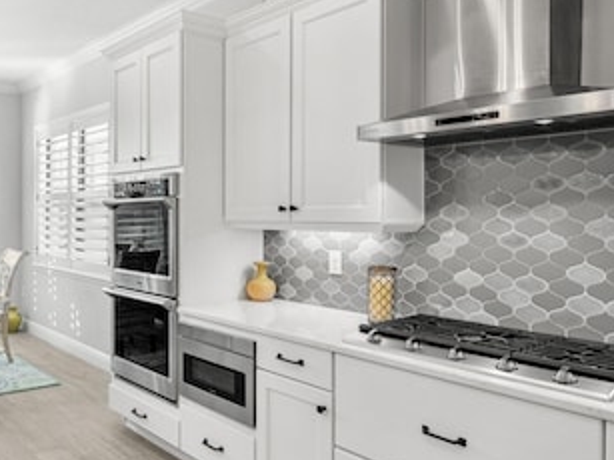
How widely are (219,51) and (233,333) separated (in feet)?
5.06

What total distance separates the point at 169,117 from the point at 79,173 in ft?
8.48

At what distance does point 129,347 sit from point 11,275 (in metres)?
2.29

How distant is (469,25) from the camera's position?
94.2 inches

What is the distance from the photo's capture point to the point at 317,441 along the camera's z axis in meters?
2.44

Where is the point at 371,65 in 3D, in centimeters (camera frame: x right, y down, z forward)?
(24, -69, 262)

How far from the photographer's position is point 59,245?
568cm

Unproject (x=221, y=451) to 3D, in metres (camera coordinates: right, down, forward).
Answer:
(-0.42, 1.06, 2.85)

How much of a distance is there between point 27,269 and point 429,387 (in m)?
5.49

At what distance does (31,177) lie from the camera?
620cm

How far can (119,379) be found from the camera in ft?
11.7

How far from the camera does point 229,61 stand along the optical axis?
3249 millimetres

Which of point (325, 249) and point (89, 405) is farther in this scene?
point (89, 405)

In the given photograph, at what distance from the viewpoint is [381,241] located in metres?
3.00

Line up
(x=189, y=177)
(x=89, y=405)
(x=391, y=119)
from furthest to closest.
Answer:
1. (x=89, y=405)
2. (x=189, y=177)
3. (x=391, y=119)

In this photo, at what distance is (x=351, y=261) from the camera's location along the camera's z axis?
3118 mm

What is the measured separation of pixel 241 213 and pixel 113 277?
0.99 metres

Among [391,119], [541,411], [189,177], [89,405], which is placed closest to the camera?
[541,411]

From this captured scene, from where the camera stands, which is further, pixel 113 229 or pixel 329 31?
pixel 113 229

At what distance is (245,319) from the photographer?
2.82m

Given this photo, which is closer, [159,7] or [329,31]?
[329,31]

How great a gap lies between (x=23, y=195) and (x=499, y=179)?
5.52m

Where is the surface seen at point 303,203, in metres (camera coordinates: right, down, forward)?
(-0.04, -0.13, 2.88)
